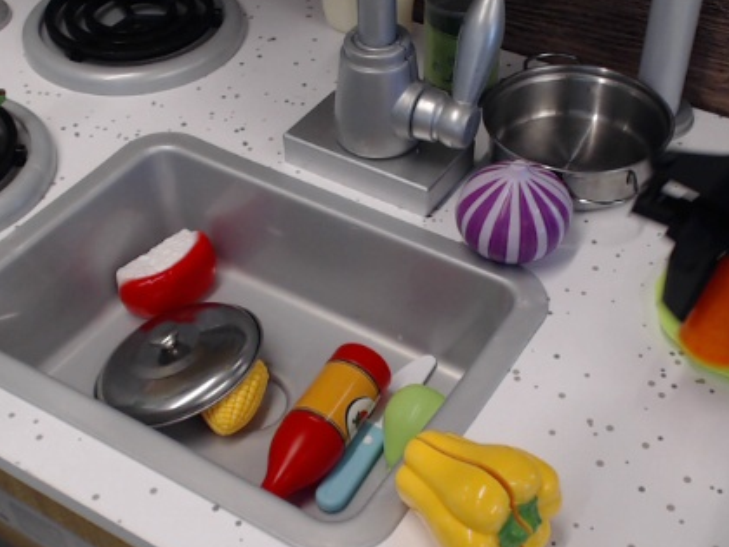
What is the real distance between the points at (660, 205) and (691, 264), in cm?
2.5
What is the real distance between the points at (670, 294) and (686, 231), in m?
0.04
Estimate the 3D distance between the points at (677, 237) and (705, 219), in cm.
1.2
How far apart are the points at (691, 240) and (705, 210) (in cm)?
1.2
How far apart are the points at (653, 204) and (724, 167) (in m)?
0.03
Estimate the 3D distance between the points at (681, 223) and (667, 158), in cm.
2.5
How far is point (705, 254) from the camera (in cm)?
38.9
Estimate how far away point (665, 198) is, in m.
0.40
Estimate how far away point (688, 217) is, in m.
0.39
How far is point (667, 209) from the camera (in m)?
0.39
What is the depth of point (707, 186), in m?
0.38
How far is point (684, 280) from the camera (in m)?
0.40
